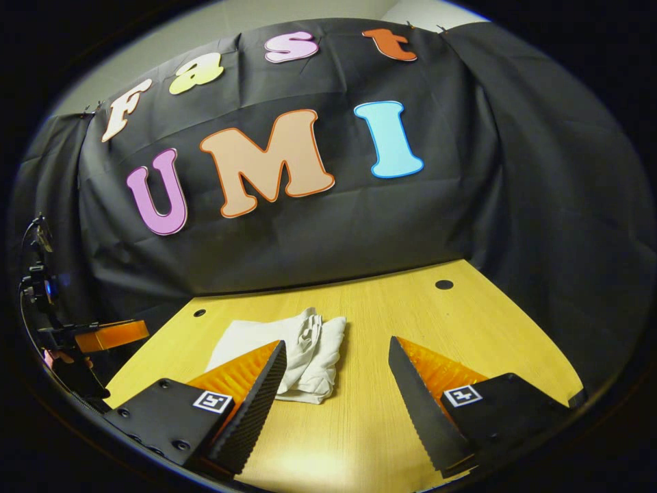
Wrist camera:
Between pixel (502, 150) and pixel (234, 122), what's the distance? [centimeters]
~94.8 centimeters

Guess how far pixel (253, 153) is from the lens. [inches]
~24.4 inches

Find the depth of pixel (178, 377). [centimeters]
~40.0 centimeters

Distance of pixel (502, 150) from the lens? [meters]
~0.522 meters

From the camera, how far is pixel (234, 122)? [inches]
~22.9 inches

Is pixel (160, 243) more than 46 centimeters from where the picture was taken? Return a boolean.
true

